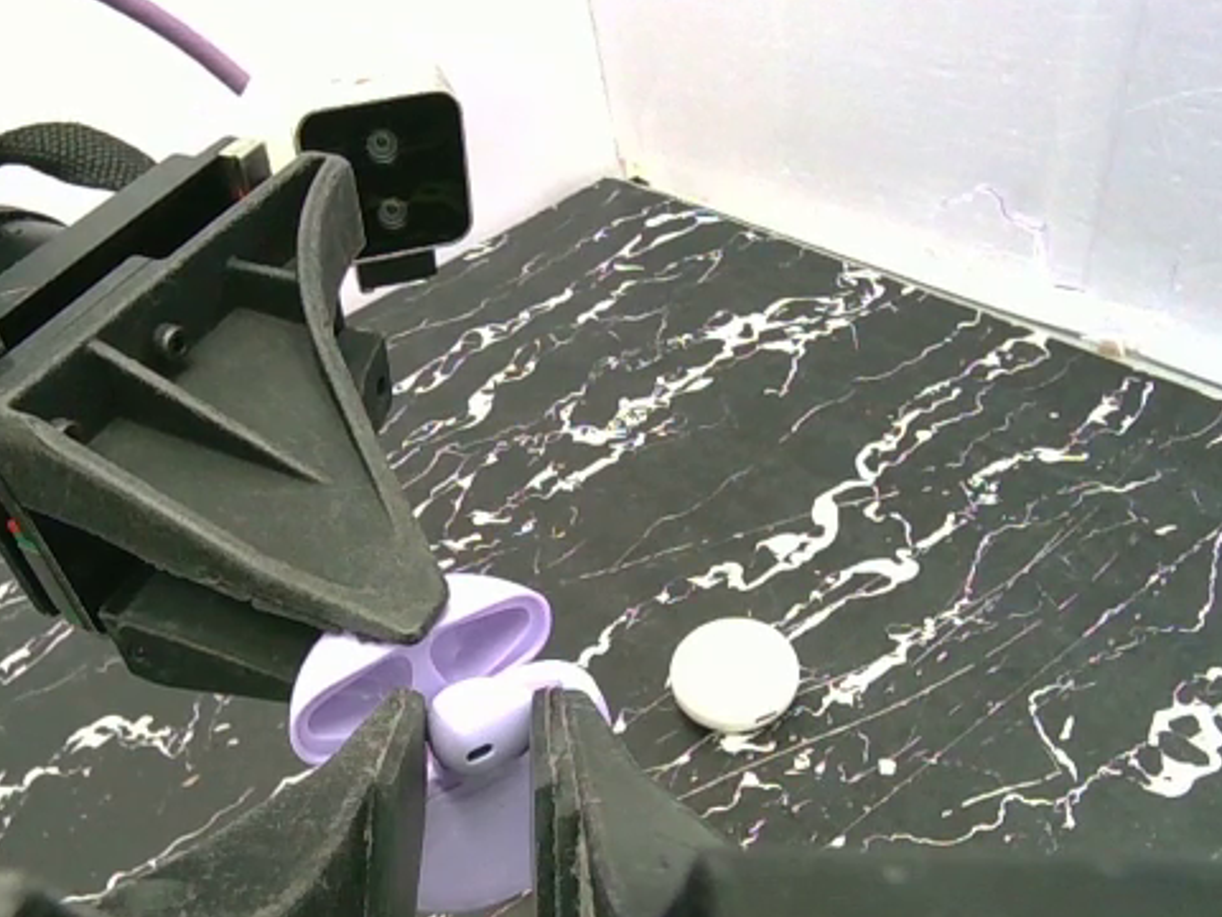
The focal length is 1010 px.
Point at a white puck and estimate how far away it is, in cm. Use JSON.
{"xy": [734, 671], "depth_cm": 39.0}
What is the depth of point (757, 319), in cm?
58.5
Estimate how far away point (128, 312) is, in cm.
17.7
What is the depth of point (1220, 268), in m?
0.46
